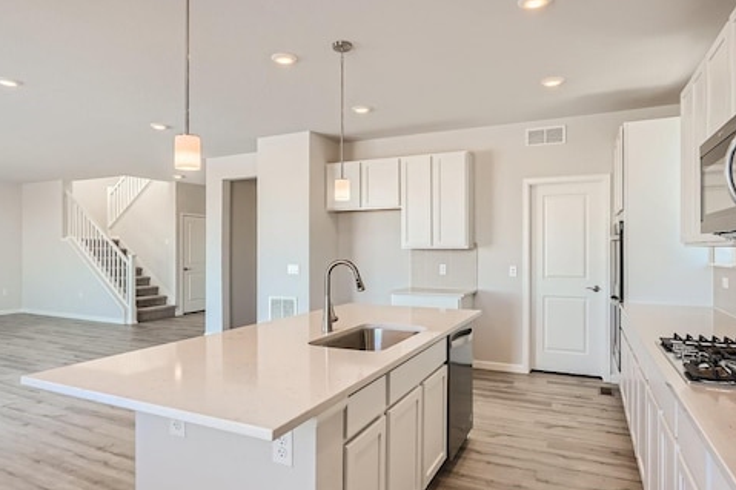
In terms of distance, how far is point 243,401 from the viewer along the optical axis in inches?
53.8

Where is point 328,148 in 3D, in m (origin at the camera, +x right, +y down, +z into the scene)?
(-0.48, -1.15, 5.74)

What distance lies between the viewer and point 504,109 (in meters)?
4.62

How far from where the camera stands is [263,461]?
1.51m

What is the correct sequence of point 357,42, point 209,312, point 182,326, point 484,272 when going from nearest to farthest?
1. point 357,42
2. point 484,272
3. point 209,312
4. point 182,326

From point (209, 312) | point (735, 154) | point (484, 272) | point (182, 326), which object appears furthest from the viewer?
point (182, 326)

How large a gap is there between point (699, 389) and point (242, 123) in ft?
15.1

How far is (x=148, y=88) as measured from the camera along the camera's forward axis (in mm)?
4043

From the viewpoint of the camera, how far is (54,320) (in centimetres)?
875

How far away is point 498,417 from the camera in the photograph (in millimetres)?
3728

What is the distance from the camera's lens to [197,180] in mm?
9316

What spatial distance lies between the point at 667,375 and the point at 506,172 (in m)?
3.61

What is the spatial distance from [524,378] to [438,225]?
70.7 inches

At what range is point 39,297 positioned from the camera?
31.4ft

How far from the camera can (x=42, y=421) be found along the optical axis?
3.61m

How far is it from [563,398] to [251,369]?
3351 millimetres

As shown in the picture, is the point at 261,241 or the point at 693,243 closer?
the point at 693,243

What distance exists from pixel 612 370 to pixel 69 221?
9.58 metres

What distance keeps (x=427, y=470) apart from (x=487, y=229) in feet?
10.4

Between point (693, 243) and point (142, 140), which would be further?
point (142, 140)

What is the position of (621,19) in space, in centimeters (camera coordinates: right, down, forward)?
(147, -131, 286)

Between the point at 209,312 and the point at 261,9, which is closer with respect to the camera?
the point at 261,9

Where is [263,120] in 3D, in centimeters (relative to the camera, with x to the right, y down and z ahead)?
(-108, -127, 495)
